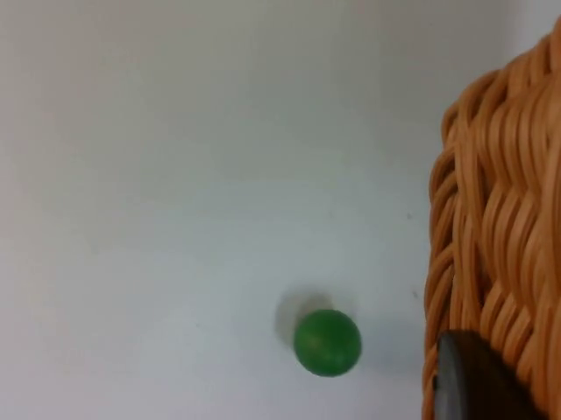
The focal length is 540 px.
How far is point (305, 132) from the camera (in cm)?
35.1
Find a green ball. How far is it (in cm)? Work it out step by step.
Location: (328, 343)
Endpoints: (294, 343), (360, 343)
Span in the image = 360 - 294 = 66 px
Actual span ≈ 4.4 cm
Distance from the camera = focal length * actual span / span in the image = 540 * 4.4 / 66 = 36.0 cm
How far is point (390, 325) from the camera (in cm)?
40.5
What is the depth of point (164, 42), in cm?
30.6
